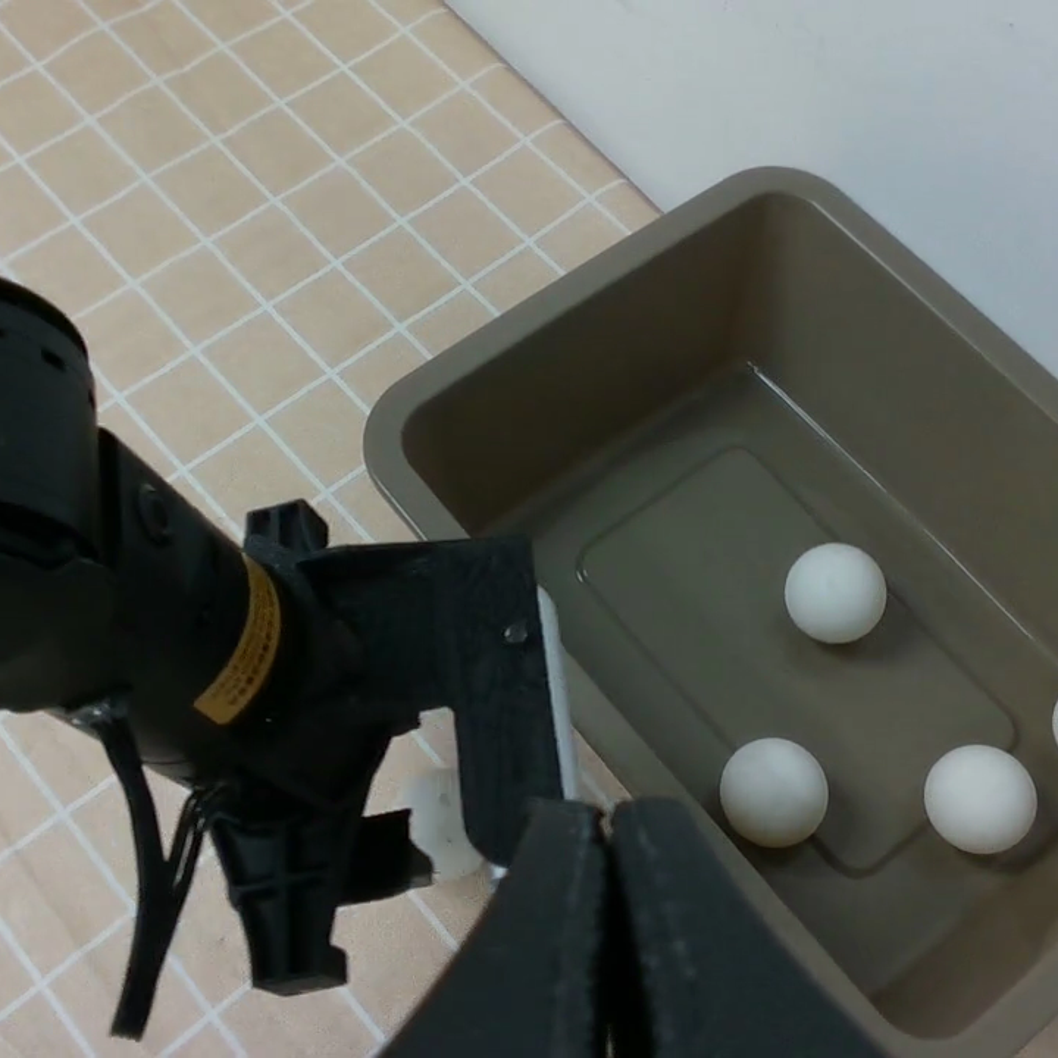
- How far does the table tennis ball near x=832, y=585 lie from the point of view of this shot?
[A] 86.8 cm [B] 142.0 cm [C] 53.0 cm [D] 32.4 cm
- [C]
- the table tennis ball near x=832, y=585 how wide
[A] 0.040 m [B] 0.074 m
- [A]
